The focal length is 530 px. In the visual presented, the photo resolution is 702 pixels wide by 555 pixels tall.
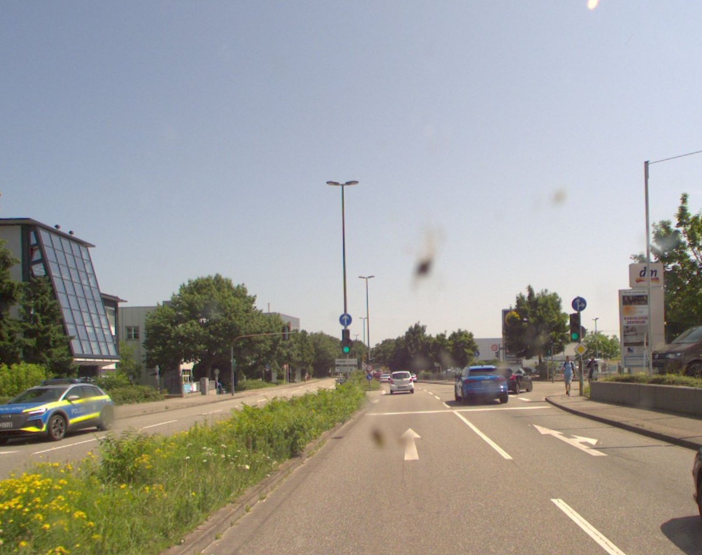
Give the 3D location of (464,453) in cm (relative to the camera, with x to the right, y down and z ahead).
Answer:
(205, 307, 896)

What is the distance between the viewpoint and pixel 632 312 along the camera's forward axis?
1919 centimetres

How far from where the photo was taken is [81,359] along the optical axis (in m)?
39.2

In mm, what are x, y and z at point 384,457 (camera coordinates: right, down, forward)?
(607, 3115, 8976)

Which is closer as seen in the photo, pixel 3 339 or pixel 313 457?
pixel 313 457

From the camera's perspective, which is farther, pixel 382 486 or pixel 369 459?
pixel 369 459

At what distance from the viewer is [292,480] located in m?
7.35

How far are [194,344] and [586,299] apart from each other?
6093 cm

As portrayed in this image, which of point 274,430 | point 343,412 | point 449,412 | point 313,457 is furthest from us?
point 449,412

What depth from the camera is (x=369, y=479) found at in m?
7.11

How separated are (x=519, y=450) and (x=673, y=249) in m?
22.6

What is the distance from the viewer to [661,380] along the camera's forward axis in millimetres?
14956

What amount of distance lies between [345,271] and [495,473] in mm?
18294

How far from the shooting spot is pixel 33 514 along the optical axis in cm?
410

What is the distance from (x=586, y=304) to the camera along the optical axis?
21.5 m

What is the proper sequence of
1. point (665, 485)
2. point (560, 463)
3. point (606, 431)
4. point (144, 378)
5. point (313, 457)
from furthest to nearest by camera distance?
1. point (144, 378)
2. point (606, 431)
3. point (313, 457)
4. point (560, 463)
5. point (665, 485)

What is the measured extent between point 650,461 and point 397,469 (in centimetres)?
397

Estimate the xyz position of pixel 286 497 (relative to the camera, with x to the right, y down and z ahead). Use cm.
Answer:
(-78, 267, 632)

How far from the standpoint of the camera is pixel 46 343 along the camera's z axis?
3408 centimetres

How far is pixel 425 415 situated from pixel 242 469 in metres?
10.5

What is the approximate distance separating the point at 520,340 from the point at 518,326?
1.39 meters

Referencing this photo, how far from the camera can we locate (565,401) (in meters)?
18.9

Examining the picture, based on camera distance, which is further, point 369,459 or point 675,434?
point 675,434
